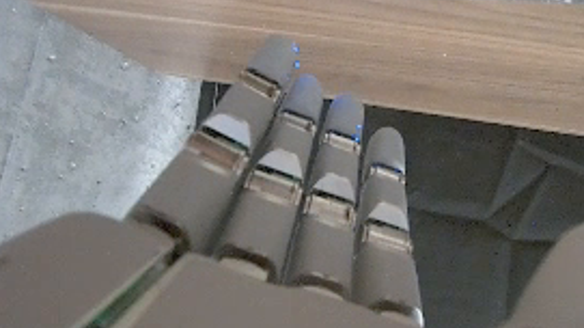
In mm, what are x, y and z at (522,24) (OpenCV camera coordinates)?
(132, -73, 259)

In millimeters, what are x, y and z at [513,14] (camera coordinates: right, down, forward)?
(123, -76, 250)

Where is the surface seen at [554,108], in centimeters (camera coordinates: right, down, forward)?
(22.2, -4.3, 37.6)

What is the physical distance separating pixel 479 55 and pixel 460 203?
209 millimetres

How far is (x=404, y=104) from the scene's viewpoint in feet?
1.59

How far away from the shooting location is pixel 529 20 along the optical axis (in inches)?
9.93

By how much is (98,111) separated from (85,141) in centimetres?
3.4

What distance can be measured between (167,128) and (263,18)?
342 millimetres

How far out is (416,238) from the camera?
50.0 centimetres

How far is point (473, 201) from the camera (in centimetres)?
47.9

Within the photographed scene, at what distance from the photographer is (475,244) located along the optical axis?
472mm

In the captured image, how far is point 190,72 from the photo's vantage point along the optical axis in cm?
57.4

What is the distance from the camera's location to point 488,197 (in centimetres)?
47.3

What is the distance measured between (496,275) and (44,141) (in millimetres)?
467

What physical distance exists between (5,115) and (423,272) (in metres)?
0.42

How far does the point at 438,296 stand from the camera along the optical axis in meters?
0.48

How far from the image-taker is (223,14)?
0.37 meters
